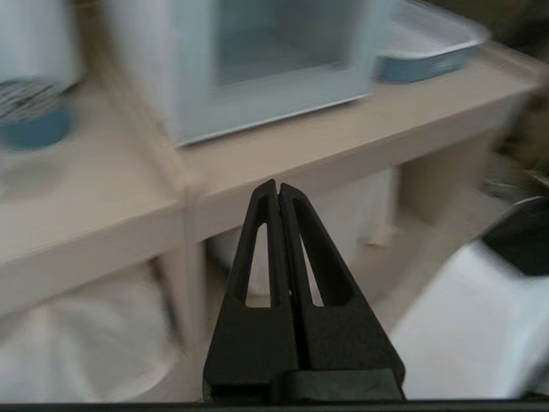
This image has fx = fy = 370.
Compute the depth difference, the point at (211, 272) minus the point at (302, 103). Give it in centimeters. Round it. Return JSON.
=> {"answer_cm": 35}
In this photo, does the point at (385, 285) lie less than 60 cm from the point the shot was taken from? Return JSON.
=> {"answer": false}
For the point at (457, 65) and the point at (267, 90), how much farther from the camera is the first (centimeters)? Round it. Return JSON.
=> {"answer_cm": 31}
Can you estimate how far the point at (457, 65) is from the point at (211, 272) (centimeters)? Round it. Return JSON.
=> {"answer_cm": 77}
